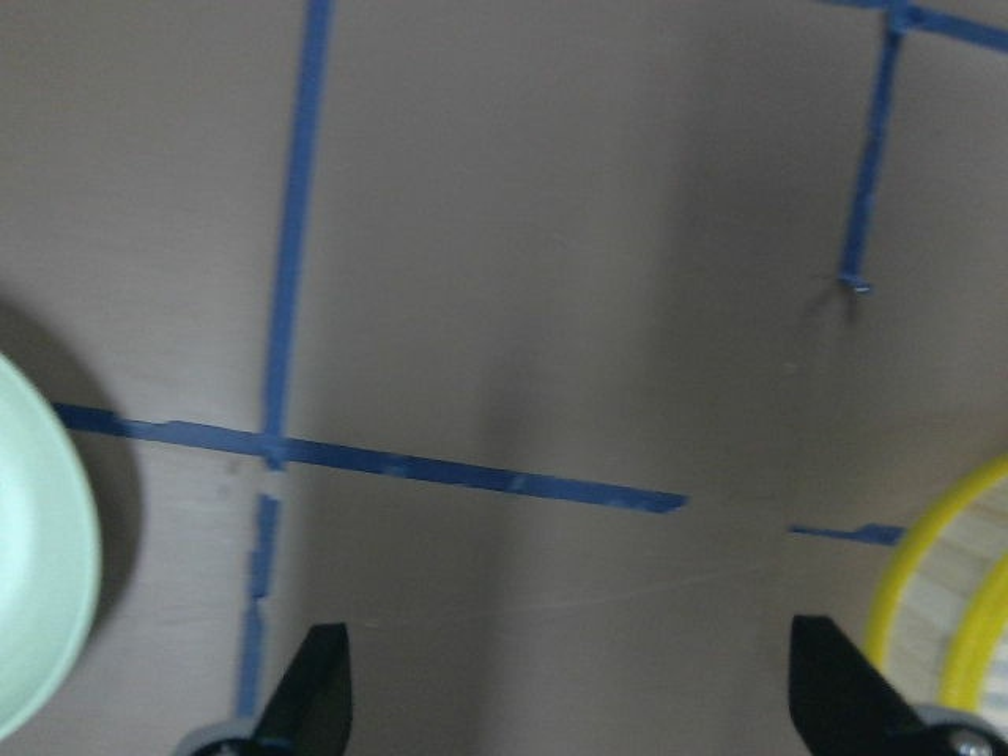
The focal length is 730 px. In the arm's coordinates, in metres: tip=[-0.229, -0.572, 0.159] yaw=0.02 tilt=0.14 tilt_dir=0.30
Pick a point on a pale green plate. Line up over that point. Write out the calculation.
Pale green plate: at (51, 547)
Going straight down, the gripper lands at: (488, 482)
Offset right in the picture ≈ -0.180 m
Offset up in the picture ≈ -0.015 m
Picture right, in the arm's axes = (cos(yaw), sin(yaw)) = (cos(0.02), sin(0.02)) = (1.000, 0.020)
Picture up, in the arm's axes = (-sin(yaw), cos(yaw)) = (-0.020, 1.000)
Move = offset right × picture right + offset up × picture up = -0.180 × (1.000, 0.020) + (-0.015) × (-0.020, 1.000) = (-0.180, -0.019) m
Goal = tip + move = (-0.229, -0.572) + (-0.180, -0.019) = (-0.409, -0.591) m
Distance to move = √((-0.180)² + (-0.019)²) = 0.181 m
Lined up before moving (within 0.02 m)? 0.181 ≥ 0.02, so no
